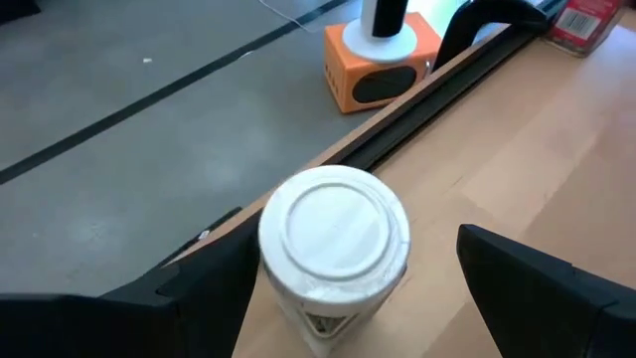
Listing the white lid and the red packet near (585, 21) by position from left to right, someone accidentally reversed the order. Which ended up last, the red packet near (585, 21) or the white lid? Answer: The white lid.
In photo terms, if a rope tied to the red packet near (585, 21) is pulled leftwards, does the red packet near (585, 21) move away from the centre or toward the centre? Answer: Toward the centre.
